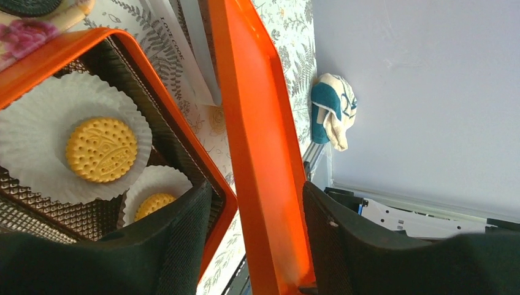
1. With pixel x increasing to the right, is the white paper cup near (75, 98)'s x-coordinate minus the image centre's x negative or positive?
Negative
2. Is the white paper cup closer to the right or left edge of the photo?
Left
